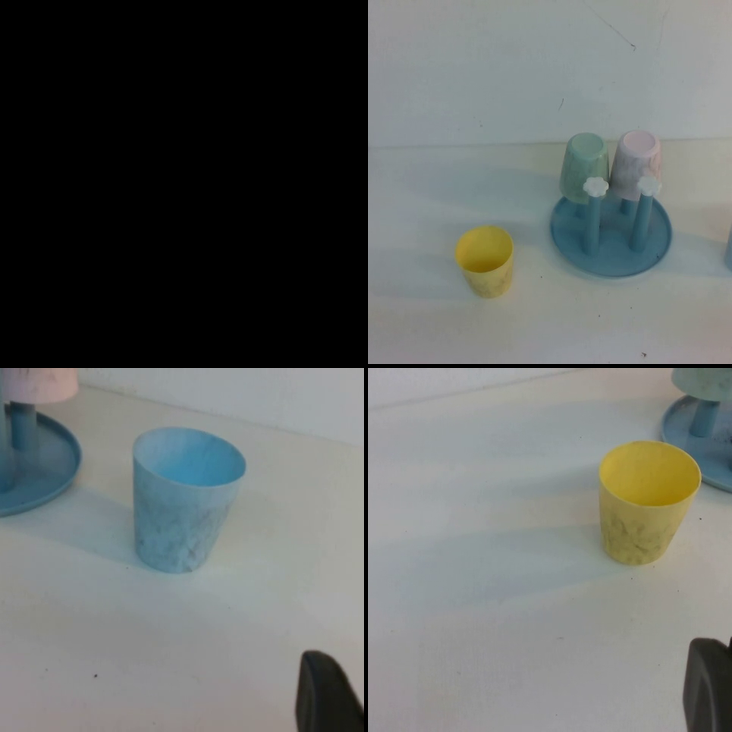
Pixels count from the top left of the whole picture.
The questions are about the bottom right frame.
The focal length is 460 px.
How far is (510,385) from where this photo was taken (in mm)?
604

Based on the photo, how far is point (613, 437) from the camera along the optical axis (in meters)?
0.53

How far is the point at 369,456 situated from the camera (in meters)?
0.51

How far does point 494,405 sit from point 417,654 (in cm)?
34.2

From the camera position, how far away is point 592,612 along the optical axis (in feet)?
1.25

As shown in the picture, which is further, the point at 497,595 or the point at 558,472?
the point at 558,472

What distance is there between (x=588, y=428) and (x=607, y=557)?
0.647ft

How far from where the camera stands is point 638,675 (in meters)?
0.34

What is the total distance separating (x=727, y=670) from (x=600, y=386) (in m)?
0.56

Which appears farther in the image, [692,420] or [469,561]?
[692,420]

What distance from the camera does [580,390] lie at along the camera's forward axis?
0.60 metres

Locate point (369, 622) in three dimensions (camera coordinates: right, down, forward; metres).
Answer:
(-0.148, 0.060, 0.377)

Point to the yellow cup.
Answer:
(648,501)

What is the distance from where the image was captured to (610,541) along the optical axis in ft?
1.30

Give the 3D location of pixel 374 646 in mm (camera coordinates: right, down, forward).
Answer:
(-139, 76, 363)

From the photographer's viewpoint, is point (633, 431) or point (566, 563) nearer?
point (566, 563)

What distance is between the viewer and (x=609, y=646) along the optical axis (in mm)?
361

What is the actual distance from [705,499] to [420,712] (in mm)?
331
